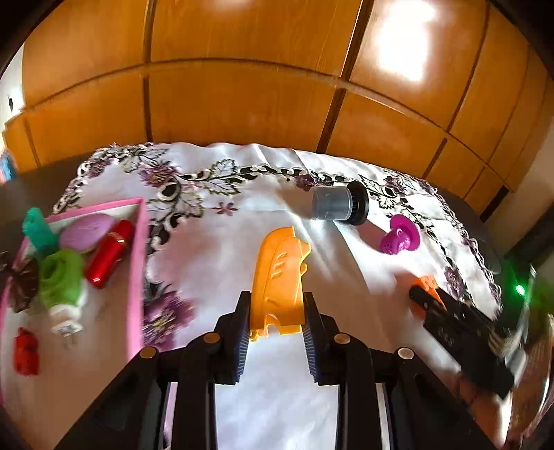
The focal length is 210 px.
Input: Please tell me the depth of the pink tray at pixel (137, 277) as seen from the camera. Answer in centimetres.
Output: 13.8cm, roughly.
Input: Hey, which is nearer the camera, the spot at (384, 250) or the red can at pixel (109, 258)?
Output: The red can at pixel (109, 258).
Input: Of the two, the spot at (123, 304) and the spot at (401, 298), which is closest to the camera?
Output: The spot at (123, 304).
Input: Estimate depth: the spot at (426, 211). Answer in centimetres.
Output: Maybe 36.0cm.
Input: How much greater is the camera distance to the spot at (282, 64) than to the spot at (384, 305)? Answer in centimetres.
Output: 9.0cm farther.
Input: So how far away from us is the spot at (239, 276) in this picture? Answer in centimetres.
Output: I'd say 18.7cm.
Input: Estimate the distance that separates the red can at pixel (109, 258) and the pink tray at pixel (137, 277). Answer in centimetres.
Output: My estimate is 4.2cm.
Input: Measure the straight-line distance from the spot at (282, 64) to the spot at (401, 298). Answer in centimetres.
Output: Roughly 42.1cm in a straight line.
